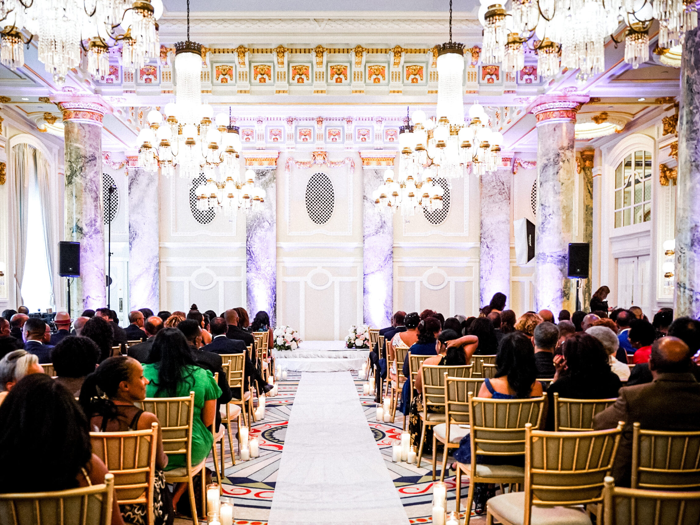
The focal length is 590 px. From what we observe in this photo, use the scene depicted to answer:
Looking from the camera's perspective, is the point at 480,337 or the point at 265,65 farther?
the point at 265,65

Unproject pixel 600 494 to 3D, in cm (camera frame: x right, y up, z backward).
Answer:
(129, -120, -310)

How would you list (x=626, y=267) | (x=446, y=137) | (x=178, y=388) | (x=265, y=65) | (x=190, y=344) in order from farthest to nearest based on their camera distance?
(x=626, y=267)
(x=265, y=65)
(x=446, y=137)
(x=190, y=344)
(x=178, y=388)

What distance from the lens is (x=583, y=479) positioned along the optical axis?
302 cm

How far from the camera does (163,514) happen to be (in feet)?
10.9

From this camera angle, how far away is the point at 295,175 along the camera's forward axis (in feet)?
50.5

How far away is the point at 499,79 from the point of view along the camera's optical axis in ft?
33.5

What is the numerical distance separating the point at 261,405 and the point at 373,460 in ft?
6.95

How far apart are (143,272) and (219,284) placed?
76.4 inches

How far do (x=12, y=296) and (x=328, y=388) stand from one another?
7014mm

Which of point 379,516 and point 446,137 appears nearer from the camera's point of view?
point 379,516

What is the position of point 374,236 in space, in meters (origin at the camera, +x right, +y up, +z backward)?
(0.63, 0.66, -15.28)

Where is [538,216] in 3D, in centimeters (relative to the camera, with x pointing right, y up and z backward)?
(322, 79, -1020)

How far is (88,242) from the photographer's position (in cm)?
1022

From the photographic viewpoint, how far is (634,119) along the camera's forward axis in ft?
41.3

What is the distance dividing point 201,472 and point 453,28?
773cm

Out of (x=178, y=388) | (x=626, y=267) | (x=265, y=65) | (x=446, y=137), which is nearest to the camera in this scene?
(x=178, y=388)

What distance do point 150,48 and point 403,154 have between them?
14.1 feet

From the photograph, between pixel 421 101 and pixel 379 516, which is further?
pixel 421 101

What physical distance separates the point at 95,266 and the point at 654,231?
10.7m

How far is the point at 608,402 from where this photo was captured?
3.61m

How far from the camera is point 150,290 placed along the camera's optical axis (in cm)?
1511

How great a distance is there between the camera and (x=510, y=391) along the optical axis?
12.9ft
